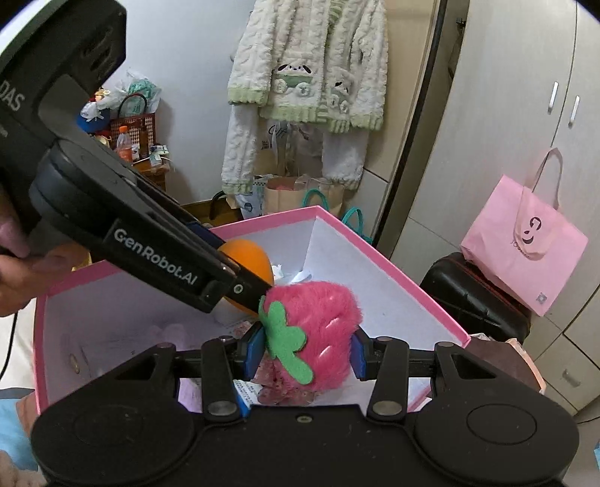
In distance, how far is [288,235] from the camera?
29.5 cm

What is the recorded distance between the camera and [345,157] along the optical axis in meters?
1.083

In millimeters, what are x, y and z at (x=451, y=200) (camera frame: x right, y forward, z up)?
(475, 791, 214)

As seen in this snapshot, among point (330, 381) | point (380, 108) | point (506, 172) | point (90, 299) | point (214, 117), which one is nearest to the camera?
point (330, 381)

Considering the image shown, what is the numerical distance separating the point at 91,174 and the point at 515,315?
2.741 ft

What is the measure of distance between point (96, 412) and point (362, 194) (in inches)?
49.34

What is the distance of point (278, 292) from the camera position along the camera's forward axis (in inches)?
4.99

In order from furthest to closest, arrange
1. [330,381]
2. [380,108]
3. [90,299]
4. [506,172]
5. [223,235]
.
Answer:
[380,108], [506,172], [223,235], [90,299], [330,381]

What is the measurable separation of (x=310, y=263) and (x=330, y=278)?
3.5 cm

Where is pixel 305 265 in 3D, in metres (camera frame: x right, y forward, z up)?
(0.004, 0.344, 0.003)

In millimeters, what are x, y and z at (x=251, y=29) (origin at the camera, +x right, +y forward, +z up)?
(-149, 596, 701)

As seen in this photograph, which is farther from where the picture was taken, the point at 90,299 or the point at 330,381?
the point at 90,299

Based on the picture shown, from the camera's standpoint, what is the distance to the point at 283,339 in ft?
0.392

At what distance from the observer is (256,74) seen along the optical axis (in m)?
0.663

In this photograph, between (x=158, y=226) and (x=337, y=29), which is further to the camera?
(x=337, y=29)

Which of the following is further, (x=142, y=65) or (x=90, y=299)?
(x=142, y=65)

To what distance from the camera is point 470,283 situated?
2.184 feet

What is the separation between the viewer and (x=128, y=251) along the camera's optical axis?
0.258ft

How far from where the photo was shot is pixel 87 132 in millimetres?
784

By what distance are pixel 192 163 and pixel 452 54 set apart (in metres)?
1.371

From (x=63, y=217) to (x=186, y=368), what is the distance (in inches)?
2.55

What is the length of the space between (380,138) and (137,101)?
1057 millimetres

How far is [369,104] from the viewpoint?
844 mm
